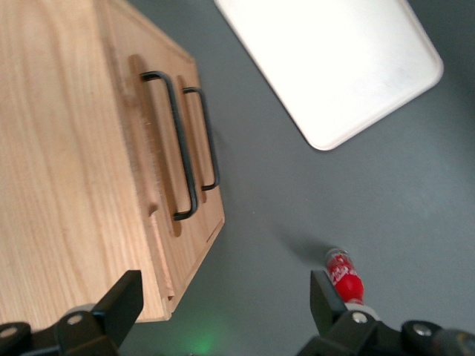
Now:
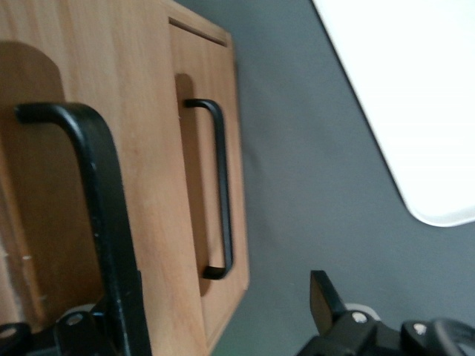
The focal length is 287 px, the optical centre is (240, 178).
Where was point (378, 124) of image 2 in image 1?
[285, 102]
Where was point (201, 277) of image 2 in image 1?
[201, 192]
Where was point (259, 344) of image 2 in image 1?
[237, 266]
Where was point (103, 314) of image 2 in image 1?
on the gripper
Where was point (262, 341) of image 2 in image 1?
[239, 263]
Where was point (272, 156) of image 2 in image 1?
[228, 130]
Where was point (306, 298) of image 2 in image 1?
[263, 221]
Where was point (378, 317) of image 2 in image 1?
[308, 221]
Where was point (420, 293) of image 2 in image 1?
[326, 198]
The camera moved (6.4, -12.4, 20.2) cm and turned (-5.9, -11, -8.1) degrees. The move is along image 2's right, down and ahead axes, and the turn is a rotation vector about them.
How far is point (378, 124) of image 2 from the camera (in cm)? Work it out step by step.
Same point in image 1: (285, 102)
Lens distortion: small
Without the rotation = (285, 102) rotated by (5.9, 11, 8.1) degrees = (360, 76)
Shift in y = 76 − 124 = -48 px
Pixels from centre = 76 − 178 = -102 px
Depth = (focal length × move down − pixels from centre × move ahead) / shift = (287 × (-12.4) − (-102) × 20.2) / (-48) = (-3558.8 − (-2060.4)) / (-48) = -1498.4 / (-48) = 31.2 cm
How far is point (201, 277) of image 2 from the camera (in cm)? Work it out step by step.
Same point in image 1: (201, 192)
Lens distortion: small
Without the rotation = (201, 192) rotated by (5.9, 11, 8.1) degrees = (257, 161)
Shift in y = 161 − 277 = -116 px
Pixels from centre = 161 − 178 = -17 px
Depth = (focal length × move down − pixels from centre × move ahead) / shift = (287 × (-12.4) − (-17) × 20.2) / (-116) = (-3558.8 − (-343.4)) / (-116) = -3215.4 / (-116) = 27.7 cm
